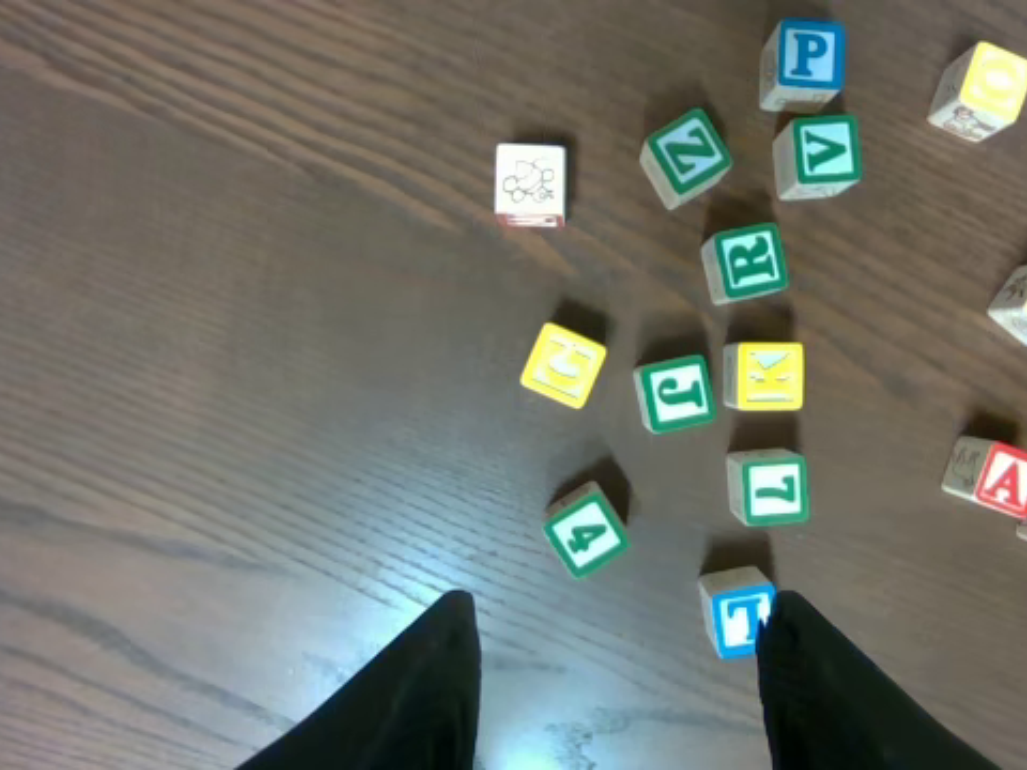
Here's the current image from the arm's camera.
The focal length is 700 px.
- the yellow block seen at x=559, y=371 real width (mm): 31
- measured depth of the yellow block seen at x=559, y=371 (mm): 306
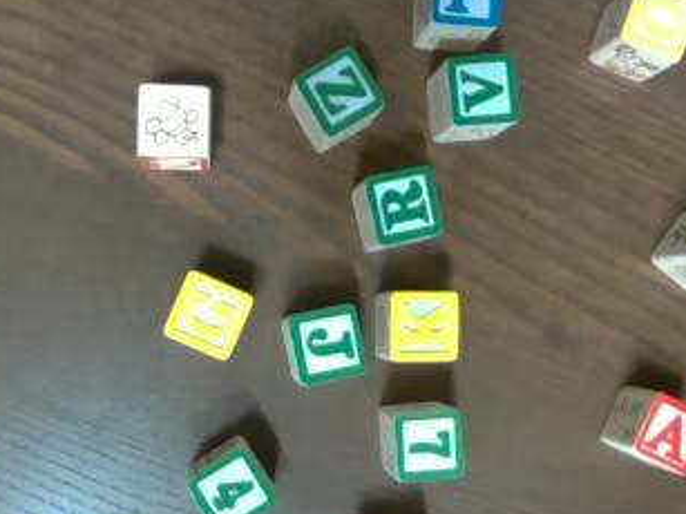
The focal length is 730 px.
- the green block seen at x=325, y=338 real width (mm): 32
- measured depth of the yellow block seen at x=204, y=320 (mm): 306
